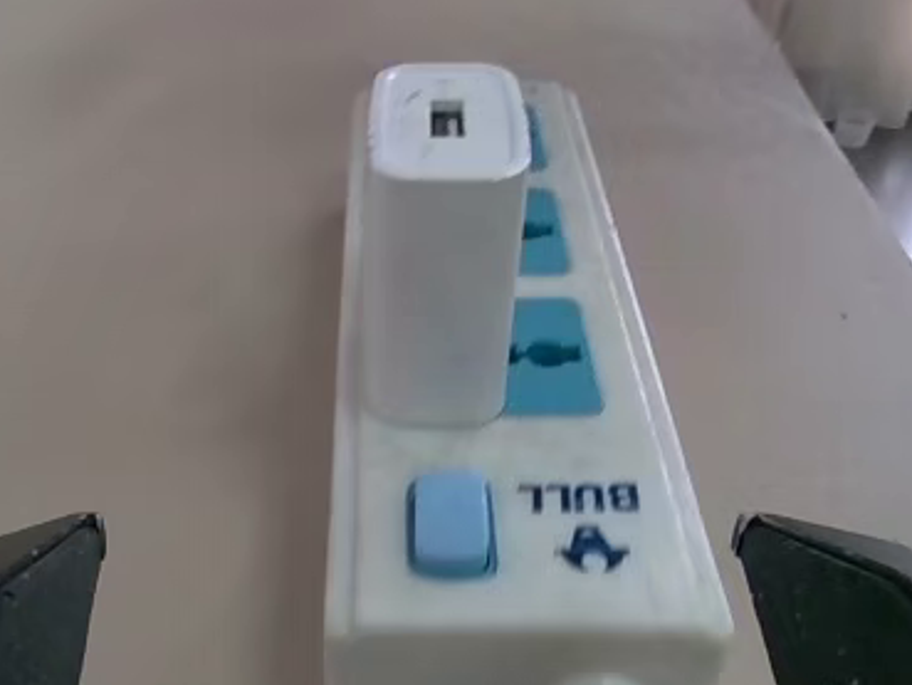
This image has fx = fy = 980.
What's the distance to the power strip from the camera position in centimetres? Roughly is fine.

13 cm

Work out how far the pale blue switch @ (448, 500) is from the camera's viewpoint. (in centimetres) Roughly is fine.

14 cm

